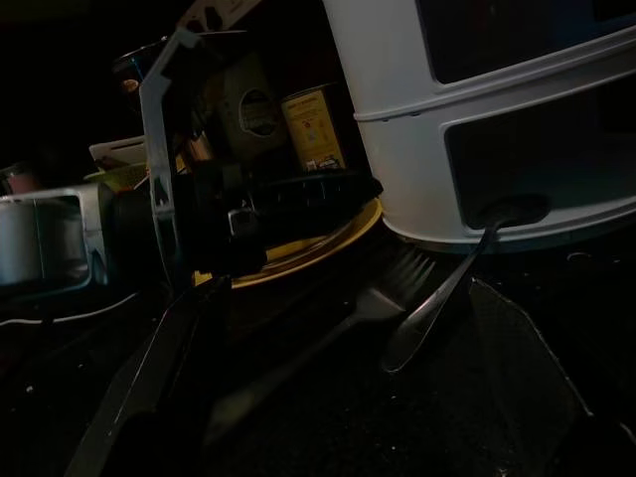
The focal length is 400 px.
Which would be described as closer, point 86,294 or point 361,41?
point 86,294

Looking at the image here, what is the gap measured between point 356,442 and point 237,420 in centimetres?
7.0

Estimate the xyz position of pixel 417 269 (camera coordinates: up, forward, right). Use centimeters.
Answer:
(-2.9, 29.9, 7.6)

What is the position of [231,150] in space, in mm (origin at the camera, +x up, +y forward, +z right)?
(113, 561, -119)

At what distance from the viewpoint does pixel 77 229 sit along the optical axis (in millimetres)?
176

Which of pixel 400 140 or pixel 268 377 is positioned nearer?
pixel 268 377

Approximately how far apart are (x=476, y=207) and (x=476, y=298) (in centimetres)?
20.9

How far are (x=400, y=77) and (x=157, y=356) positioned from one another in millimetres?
245

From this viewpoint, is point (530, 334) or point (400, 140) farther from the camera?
point (400, 140)

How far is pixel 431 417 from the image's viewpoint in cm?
17.3

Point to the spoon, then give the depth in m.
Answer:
[437, 303], 0.248 m

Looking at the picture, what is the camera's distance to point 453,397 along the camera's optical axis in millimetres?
180

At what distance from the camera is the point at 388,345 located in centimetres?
22.7

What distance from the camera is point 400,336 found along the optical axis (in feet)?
0.758

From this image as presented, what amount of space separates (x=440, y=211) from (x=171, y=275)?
190 millimetres

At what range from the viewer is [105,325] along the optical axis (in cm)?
39.5

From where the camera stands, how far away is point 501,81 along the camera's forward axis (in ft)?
0.735

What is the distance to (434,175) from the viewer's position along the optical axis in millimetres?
279
